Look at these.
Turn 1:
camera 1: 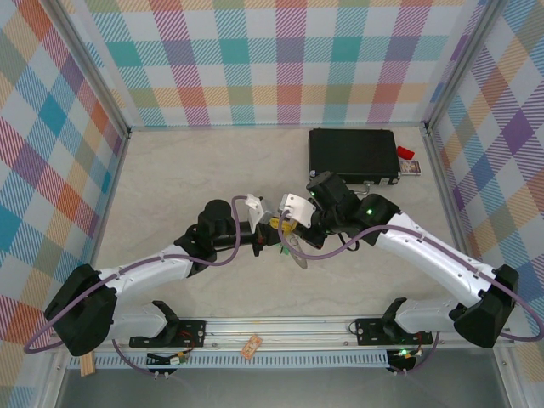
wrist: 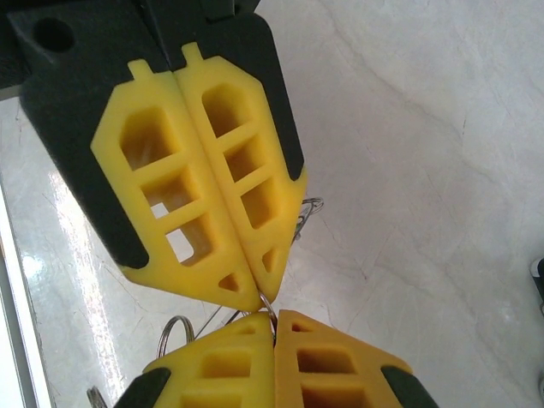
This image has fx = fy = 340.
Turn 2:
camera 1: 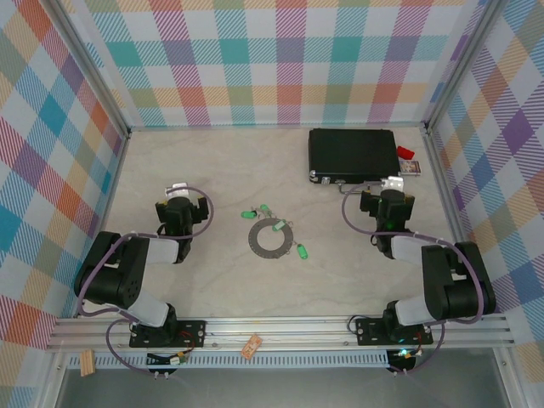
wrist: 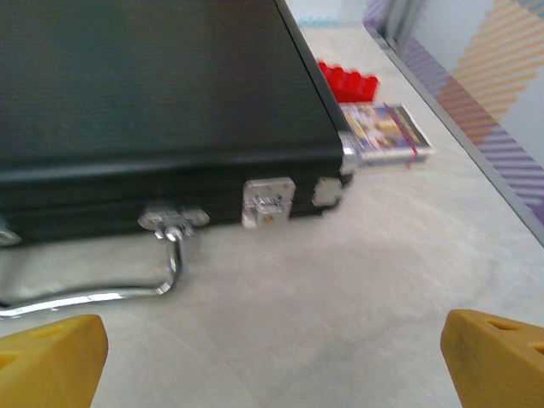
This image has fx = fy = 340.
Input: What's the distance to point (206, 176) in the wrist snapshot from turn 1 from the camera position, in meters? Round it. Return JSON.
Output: {"estimate_m": 0.07}
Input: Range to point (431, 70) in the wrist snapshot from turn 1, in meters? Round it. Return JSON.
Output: {"estimate_m": 0.37}
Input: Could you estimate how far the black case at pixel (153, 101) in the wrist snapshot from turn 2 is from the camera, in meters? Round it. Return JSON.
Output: {"estimate_m": 0.18}
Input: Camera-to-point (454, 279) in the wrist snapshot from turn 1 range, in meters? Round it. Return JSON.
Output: {"estimate_m": 0.32}
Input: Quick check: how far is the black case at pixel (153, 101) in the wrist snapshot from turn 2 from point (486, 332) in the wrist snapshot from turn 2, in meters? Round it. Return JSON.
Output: {"estimate_m": 0.18}
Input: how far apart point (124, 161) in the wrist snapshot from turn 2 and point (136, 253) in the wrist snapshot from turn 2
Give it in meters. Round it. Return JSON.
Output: {"estimate_m": 0.06}
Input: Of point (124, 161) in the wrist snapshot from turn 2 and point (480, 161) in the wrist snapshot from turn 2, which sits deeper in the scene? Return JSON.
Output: {"estimate": "point (480, 161) in the wrist snapshot from turn 2"}
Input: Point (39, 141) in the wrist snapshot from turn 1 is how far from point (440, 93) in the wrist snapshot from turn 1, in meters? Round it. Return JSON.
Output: {"estimate_m": 0.40}
